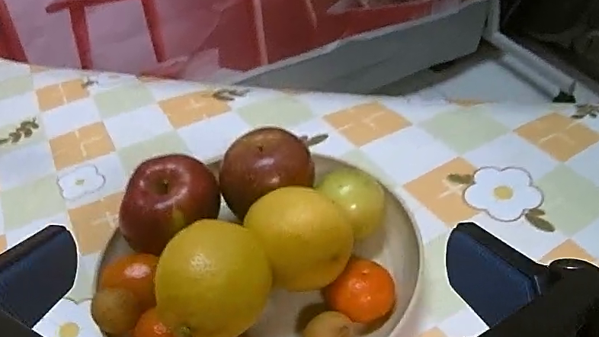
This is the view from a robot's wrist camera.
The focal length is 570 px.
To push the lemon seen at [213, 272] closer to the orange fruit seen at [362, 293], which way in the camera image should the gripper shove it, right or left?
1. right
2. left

1.

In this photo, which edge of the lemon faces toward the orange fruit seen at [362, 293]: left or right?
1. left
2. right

2.

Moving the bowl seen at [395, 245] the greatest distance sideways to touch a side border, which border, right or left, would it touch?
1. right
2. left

2.

